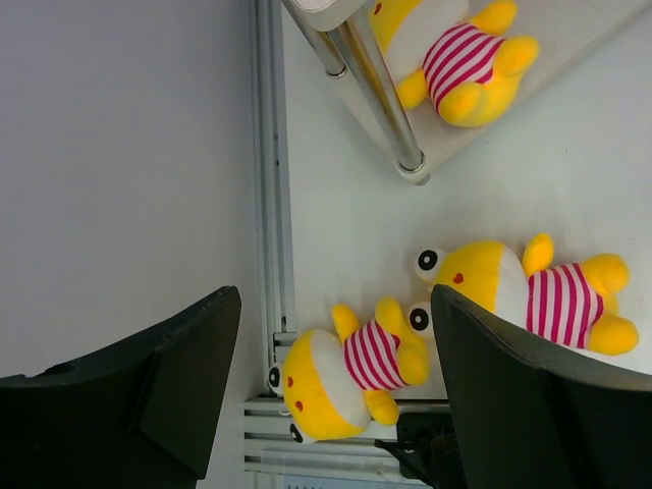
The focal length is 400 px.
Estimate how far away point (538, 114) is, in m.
0.47
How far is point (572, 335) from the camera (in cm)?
37.2
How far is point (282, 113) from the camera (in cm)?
60.4
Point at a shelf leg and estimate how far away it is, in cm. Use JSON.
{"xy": [354, 40], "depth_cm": 22.6}
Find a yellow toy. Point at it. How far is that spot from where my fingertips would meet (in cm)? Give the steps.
Where the fingertips would meet: at (333, 296), depth ≈ 14.9 cm
Yellow toy: at (333, 381), depth ≈ 43.3 cm
Ahead = object depth - fingertip depth = 43.3 - 14.9 = 28.4 cm
Right of the fingertips ≈ 0.2 cm
Down from the fingertips ≈ 12.9 cm
Total distance = sqrt(ahead^2 + right^2 + down^2) = sqrt(28.4^2 + 0.2^2 + 12.9^2) = 31.2 cm
